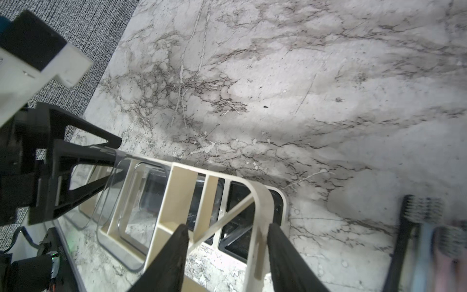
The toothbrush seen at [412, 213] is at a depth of 0.140 meters.
